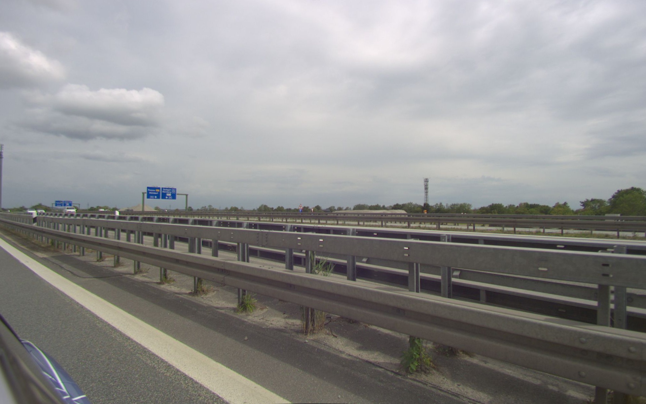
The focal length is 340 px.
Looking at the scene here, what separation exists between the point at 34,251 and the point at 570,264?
16.3m

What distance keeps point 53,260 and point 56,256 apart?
1049 mm

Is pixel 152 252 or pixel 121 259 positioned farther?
pixel 152 252

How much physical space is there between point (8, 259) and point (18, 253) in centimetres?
174

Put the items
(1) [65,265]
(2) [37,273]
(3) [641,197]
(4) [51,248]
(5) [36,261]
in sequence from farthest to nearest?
(3) [641,197]
(4) [51,248]
(5) [36,261]
(1) [65,265]
(2) [37,273]

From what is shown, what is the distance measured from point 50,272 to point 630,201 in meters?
95.8

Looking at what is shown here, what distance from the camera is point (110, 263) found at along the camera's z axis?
951 cm

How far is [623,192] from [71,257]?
10265 cm

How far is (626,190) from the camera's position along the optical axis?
76.7 metres

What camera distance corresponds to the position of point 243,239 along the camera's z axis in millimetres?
15852

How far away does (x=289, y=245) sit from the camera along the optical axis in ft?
42.7

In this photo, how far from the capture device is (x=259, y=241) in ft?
48.5

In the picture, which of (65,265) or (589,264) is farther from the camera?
(65,265)

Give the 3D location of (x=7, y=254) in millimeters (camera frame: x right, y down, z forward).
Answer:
(-10605, 1780, 11477)

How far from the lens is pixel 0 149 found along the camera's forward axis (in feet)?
155

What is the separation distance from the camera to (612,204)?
78478 millimetres

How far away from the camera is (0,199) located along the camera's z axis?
154 ft

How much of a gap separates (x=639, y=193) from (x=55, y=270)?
336 ft

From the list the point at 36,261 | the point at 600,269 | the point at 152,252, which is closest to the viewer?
the point at 600,269

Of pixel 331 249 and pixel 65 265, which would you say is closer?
pixel 65 265

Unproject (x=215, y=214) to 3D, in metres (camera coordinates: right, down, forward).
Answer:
(-11.66, 1.55, 38.18)

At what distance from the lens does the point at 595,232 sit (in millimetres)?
16665

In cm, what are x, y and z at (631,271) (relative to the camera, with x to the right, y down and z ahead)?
(184, 40, 197)
